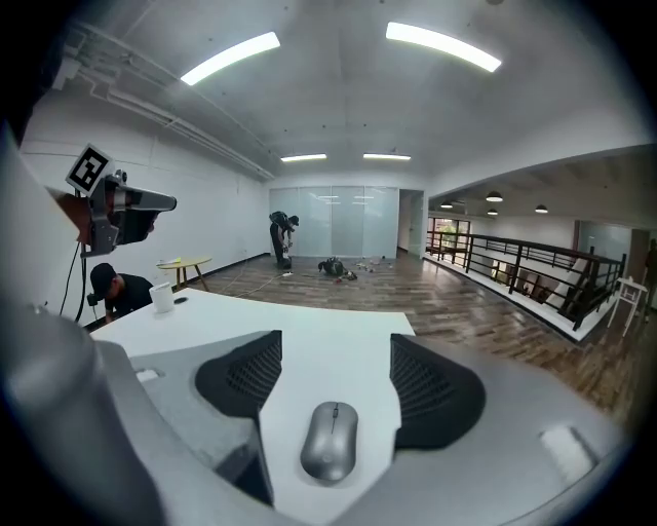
Answer this for the image: the white tabletop seen at (308, 327) closer to the camera than the spot at pixel (387, 225)? Answer in JSON.
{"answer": true}
is the spot at pixel (204, 306) closer than 0.9 m to the camera
Answer in JSON.
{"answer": true}
Measure the spot at pixel (270, 309) to the white tabletop seen at (308, 327), straight line. Use m. Answer in JSON.
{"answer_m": 0.14}
how far behind the spot at pixel (270, 309), depth-wise, is the spot at pixel (351, 179)? Use m. Answer in JSON.
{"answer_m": 3.73}
depth check: the spot at pixel (435, 317) beyond the spot at pixel (300, 234)? Answer in JSON.
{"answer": false}
Along the viewing direction, how far away is the spot at pixel (256, 214)? Use m. Answer in JSON.
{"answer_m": 4.06}
How far does the spot at pixel (435, 317) sit from the spot at pixel (204, 306)? Use m. Answer in JSON.
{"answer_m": 1.94}
